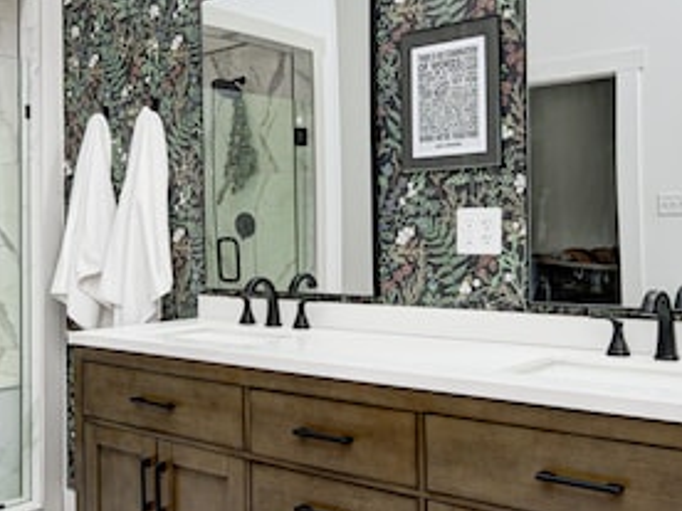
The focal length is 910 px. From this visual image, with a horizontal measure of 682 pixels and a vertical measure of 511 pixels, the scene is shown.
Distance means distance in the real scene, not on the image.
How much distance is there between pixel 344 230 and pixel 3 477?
1834 millimetres

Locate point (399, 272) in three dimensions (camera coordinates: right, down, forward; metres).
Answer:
(0.16, 0.05, 2.67)

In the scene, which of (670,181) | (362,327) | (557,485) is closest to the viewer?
(557,485)

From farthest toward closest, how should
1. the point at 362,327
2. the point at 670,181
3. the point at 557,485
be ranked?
the point at 362,327 → the point at 670,181 → the point at 557,485

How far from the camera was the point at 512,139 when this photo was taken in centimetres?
245

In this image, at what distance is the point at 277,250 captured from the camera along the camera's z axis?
295 cm

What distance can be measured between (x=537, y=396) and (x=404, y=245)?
93cm

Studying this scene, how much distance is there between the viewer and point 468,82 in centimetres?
250

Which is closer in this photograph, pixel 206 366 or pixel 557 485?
pixel 557 485

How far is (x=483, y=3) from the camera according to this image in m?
2.48

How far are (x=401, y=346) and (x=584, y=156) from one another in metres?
0.65

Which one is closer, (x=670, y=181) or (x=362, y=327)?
(x=670, y=181)

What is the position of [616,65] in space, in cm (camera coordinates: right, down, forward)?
(64, -46, 229)

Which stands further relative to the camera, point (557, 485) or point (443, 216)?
point (443, 216)

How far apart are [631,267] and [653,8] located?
0.61 metres

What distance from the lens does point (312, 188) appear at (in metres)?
2.84

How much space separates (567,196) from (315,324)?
2.88ft

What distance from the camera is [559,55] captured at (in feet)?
7.73

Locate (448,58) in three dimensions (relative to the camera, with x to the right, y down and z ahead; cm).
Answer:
(28, -54, 253)

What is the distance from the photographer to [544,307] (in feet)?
7.88

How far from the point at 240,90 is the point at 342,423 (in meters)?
1.37

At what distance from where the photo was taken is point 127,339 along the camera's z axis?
2528mm

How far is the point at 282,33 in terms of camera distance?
2.90 meters
